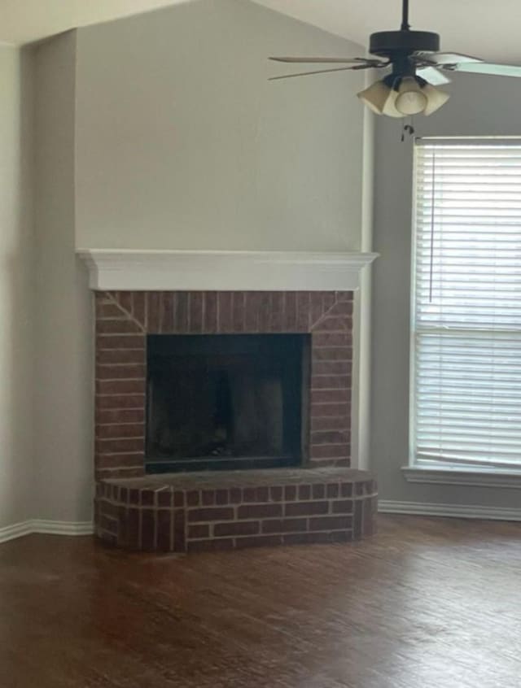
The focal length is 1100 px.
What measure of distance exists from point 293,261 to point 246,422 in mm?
943

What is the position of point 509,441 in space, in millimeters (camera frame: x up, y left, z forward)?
(-537, -1360, 6031)

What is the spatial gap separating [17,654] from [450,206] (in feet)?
11.2

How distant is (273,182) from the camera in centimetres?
571

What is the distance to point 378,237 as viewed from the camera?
6094 millimetres

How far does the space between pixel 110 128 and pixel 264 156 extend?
81 cm

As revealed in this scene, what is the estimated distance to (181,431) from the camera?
5863 mm

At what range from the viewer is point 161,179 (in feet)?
18.2

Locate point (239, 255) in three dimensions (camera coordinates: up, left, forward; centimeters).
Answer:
(44, 10, 554)

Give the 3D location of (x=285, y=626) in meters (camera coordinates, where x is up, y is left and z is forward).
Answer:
(-1.07, -0.09, 4.17)

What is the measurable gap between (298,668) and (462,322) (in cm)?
279

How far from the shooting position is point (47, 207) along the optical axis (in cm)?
555

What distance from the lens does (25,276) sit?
5.53 meters

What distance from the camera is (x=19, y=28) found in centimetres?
511

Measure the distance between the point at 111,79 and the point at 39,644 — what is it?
2821 millimetres

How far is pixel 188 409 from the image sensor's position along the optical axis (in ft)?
19.2

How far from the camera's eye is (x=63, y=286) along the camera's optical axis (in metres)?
5.55

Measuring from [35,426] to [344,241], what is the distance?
1878 millimetres
